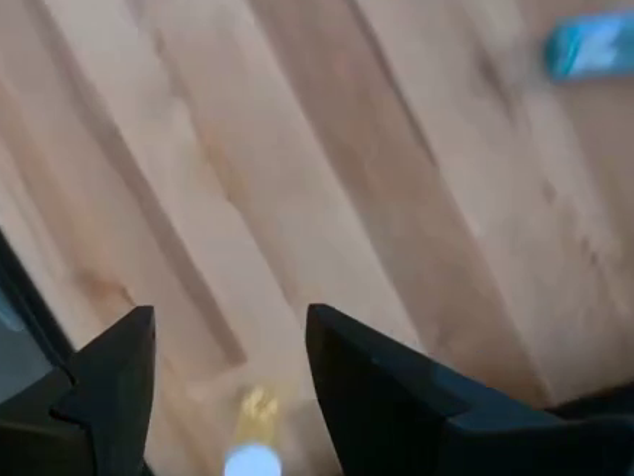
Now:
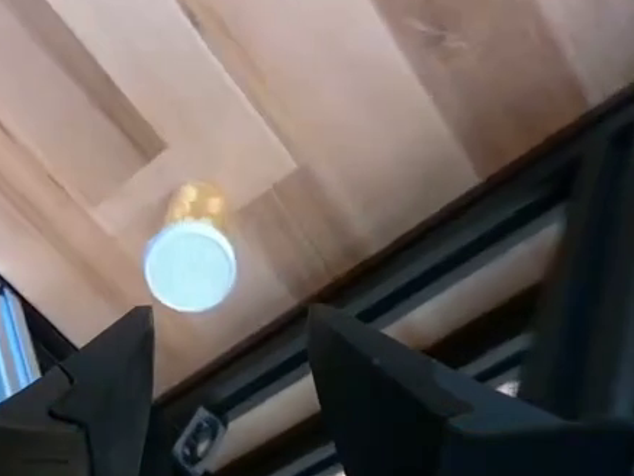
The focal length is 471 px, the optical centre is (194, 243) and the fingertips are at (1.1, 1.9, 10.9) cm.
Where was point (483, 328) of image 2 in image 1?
out of view
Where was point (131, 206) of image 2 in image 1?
[215, 391]
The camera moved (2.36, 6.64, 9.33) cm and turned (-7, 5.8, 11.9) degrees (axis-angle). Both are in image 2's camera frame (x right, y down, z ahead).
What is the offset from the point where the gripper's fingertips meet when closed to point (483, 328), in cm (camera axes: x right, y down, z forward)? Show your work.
Same point in image 1: out of view, so can't triangulate
Depth: about 19.2 cm
Right of the camera = (x - centre x) * depth / focal length = (483 - 194) * 19.2 / 471 = 11.8 cm
Down from the camera = (y - centre y) * depth / focal length = (328 - 243) * 19.2 / 471 = 3.5 cm
Offset = (right, down, depth) - fingertips = (11.8, 3.5, 19.2) - (1.1, 1.9, 10.9) = (10.7, 1.6, 8.3) cm
If I closed now, would that point be between the fingertips? no
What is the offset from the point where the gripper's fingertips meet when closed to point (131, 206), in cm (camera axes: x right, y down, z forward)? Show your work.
Same point in image 1: (215, 391)
Lens distortion: small
With the camera's turn undone = (215, 391) rotated by (7, -5.8, -11.9) degrees = (191, 328)
Parallax in y = 328 - 206 = 122 px
Pixels from centre = 328 - 243 = 85 px
Depth = (focal length * move down - pixels from centre * move ahead) / parallax = (471 * 6.64 - 85 * 9.33) / 122 = (3127.44 - 793.05) / 122 = 2334.39 / 122 = 19.1 cm
Right of the camera = (x - centre x) * depth / focal length = (131 - 194) * 19.1 / 471 = -2.6 cm
Down from the camera = (y - centre y) * depth / focal length = (206 - 243) * 19.1 / 471 = -1.5 cm
Offset = (right, down, depth) - fingertips = (-2.6, -1.5, 19.1) - (1.1, 1.9, 10.9) = (-3.7, -3.4, 8.2) cm
If I closed now, would that point be between the fingertips? no
